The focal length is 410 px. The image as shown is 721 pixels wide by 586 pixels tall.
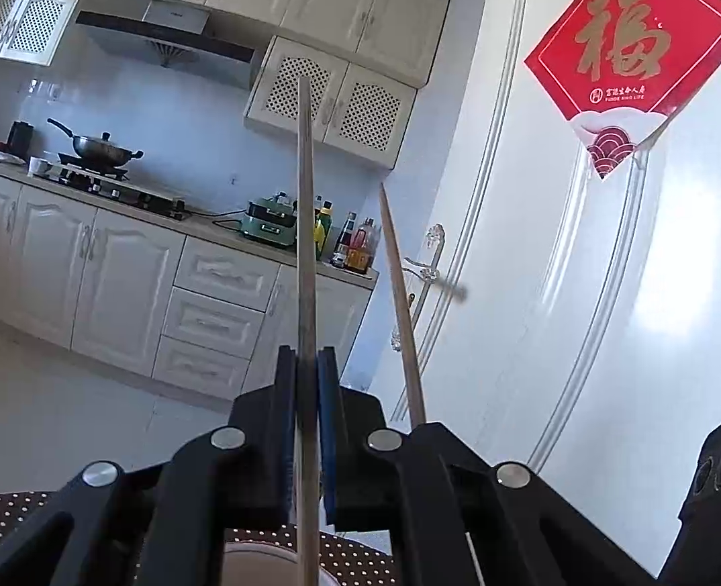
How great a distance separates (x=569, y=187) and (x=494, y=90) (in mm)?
287

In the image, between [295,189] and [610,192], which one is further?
[295,189]

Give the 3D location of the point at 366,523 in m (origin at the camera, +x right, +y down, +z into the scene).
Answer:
(0.002, 0.044, 0.071)

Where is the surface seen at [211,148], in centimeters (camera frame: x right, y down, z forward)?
(-74.9, -73.4, 193.6)

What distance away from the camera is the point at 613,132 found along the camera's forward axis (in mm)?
440

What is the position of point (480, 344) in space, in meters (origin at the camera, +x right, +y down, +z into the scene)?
(0.183, 0.080, 0.614)

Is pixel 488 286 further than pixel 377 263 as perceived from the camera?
No

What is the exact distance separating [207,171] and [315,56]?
803mm

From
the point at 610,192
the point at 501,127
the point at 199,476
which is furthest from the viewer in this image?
the point at 501,127

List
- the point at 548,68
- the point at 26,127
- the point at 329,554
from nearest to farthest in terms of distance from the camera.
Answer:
the point at 329,554 < the point at 548,68 < the point at 26,127

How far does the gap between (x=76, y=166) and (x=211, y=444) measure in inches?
76.63

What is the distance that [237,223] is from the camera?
6.418ft

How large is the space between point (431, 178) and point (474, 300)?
104.4cm

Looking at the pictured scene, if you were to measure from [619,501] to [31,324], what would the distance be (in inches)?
79.87

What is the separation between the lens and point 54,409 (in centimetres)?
116.6

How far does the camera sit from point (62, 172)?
147.1 centimetres

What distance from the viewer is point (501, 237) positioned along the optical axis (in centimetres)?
62.1

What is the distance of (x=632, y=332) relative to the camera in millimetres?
389

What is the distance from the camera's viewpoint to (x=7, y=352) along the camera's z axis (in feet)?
4.20

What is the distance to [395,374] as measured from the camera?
77.2 cm

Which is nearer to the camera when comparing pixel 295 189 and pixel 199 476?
pixel 199 476

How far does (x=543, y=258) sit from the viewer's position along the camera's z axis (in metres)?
0.54

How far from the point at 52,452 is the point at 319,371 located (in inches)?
54.29
